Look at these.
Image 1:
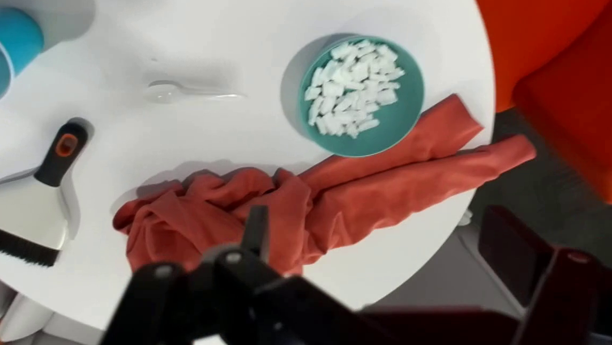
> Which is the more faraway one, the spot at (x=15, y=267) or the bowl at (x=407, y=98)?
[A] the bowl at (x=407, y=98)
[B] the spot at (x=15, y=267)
B
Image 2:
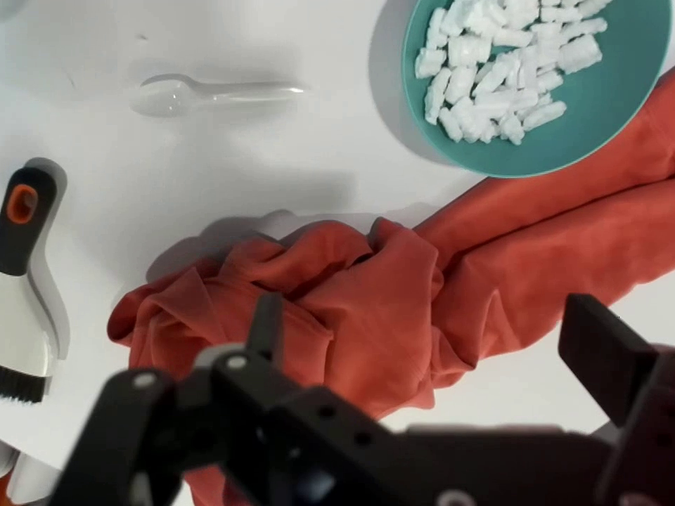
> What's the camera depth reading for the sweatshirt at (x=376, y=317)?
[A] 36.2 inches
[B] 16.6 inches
B
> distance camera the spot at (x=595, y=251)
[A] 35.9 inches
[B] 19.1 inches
B
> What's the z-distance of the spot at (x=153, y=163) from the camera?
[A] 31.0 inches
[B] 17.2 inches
B
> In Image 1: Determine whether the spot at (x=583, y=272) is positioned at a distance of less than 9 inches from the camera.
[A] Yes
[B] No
A
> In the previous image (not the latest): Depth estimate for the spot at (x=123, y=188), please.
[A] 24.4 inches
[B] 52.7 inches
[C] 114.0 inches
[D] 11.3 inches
A
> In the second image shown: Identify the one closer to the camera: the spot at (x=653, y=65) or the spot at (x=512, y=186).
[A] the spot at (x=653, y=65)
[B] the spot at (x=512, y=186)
A
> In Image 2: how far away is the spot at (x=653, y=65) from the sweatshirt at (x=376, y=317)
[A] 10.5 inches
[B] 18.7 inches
A
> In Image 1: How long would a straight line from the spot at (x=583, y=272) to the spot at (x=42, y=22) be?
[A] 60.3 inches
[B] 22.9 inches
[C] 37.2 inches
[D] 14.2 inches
B
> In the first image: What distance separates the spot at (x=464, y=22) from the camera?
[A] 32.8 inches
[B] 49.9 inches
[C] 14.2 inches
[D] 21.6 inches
D
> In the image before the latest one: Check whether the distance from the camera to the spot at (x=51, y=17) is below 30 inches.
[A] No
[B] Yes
B
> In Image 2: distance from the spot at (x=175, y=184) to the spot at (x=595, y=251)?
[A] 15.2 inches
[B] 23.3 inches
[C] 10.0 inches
A
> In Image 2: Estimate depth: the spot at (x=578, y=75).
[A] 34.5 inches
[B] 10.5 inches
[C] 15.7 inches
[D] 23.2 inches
C
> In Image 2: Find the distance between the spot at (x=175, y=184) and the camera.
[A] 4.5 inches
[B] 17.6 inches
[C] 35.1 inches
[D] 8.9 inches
B
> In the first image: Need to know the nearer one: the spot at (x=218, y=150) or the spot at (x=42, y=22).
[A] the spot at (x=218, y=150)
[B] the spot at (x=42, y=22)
B
